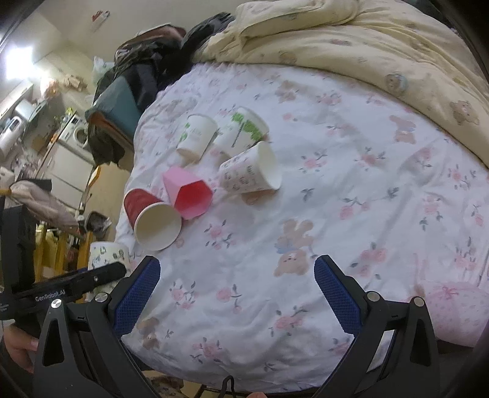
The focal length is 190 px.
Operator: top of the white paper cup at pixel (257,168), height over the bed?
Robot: 6.8 centimetres
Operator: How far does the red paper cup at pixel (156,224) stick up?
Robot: 8.9 centimetres
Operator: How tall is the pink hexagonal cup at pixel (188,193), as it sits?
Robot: 7.1 centimetres
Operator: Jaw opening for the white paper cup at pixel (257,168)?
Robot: 5.5 centimetres
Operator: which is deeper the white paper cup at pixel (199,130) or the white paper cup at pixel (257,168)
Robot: The white paper cup at pixel (199,130)
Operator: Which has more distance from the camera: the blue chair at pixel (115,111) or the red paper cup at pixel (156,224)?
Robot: The blue chair
